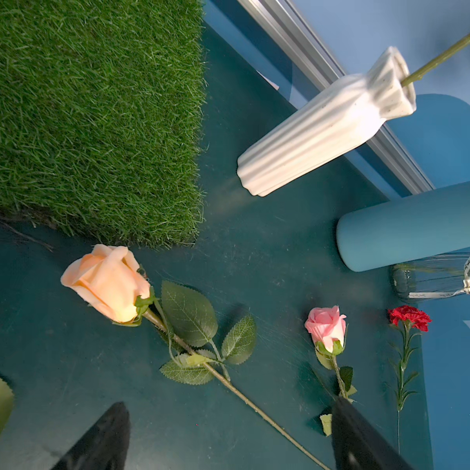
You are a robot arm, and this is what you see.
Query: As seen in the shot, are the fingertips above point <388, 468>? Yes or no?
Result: Yes.
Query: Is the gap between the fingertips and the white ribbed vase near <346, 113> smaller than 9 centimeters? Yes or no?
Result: No.
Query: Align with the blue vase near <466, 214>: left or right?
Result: Right.
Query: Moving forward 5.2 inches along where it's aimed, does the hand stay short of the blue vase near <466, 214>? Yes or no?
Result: Yes.
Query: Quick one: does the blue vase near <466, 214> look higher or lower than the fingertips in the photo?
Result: Higher.
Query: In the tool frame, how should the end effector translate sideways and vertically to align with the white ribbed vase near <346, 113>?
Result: Right by 9.5 centimeters and up by 8.7 centimeters.
